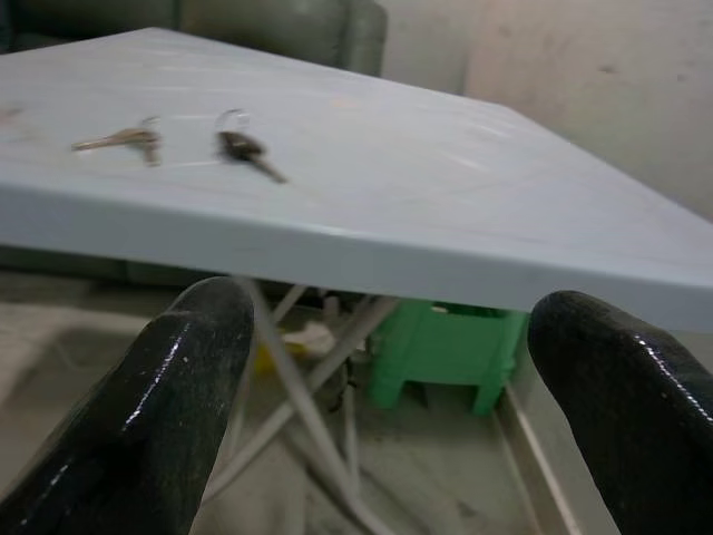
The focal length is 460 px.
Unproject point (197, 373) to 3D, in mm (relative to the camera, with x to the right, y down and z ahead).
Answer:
(-25, 17, 71)

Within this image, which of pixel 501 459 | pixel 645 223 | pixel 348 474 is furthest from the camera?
pixel 501 459

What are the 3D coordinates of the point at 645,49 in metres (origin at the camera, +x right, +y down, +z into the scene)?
(0.546, -0.410, 0.856)

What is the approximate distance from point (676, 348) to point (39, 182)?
0.30 meters

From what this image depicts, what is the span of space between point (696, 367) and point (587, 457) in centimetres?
2.5

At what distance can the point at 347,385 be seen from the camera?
954 mm

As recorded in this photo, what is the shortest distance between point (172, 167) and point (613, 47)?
3.188 ft

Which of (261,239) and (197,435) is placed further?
(261,239)

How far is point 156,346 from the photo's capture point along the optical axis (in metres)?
0.07

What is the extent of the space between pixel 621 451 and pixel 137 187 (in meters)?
0.28

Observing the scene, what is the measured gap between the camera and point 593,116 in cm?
95.6

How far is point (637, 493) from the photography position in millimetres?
68

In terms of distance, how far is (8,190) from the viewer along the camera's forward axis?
247mm

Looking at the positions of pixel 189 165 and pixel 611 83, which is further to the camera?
pixel 611 83

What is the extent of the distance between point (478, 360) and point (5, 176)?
0.98m

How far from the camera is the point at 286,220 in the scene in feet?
0.90

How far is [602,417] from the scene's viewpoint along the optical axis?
0.250 feet

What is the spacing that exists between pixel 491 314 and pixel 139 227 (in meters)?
0.89

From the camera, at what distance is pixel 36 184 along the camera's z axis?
0.818 ft

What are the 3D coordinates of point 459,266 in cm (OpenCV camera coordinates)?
(6.4, 0.1, 29.0)

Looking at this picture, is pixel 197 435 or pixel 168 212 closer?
pixel 197 435

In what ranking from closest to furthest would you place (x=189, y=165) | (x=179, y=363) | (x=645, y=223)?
1. (x=179, y=363)
2. (x=189, y=165)
3. (x=645, y=223)

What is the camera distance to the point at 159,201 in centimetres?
26.3
